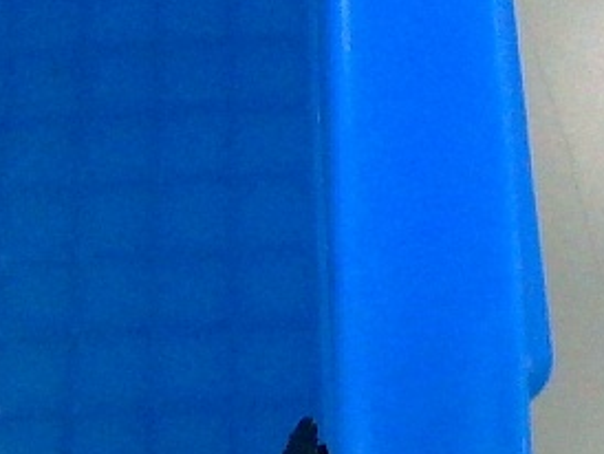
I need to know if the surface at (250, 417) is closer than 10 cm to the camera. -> No.
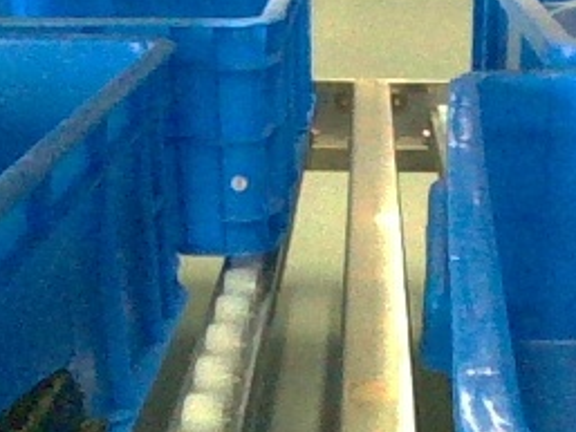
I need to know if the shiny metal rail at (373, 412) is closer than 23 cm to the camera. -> No.
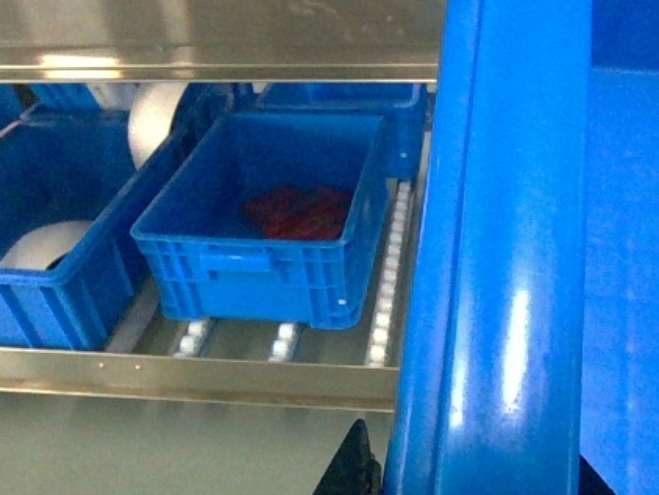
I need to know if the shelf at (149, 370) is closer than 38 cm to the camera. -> No.
